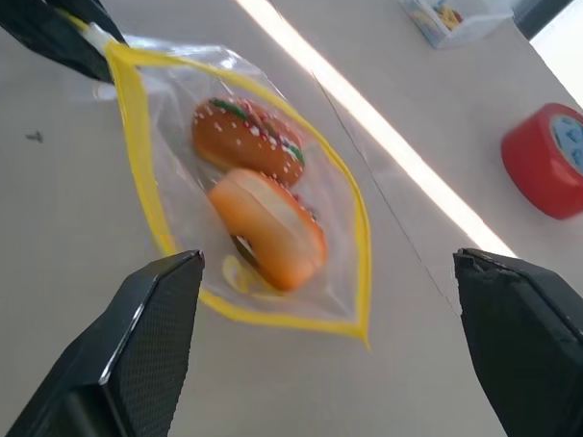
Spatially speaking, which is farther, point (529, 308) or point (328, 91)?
point (328, 91)

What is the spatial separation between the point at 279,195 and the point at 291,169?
0.035 m

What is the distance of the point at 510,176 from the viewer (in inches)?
14.79

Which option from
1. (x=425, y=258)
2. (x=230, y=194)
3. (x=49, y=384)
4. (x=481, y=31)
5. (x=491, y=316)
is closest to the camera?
(x=49, y=384)

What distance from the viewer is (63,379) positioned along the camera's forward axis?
2.21 inches

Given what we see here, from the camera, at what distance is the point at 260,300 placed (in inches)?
8.51

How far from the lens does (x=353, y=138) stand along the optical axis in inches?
12.33

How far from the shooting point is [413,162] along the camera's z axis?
331mm

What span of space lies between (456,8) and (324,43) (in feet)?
0.772

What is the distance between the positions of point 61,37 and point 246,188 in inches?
4.15

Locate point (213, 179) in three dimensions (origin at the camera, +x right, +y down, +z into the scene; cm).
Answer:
(-4.8, -2.4, 23.2)

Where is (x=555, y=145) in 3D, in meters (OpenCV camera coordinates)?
(0.241, -0.066, 0.341)

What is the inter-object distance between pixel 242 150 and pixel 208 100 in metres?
0.041

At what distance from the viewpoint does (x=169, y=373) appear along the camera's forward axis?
0.074 m

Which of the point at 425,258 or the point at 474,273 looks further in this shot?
the point at 425,258

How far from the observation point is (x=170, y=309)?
7.7 cm

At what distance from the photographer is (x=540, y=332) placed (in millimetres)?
63
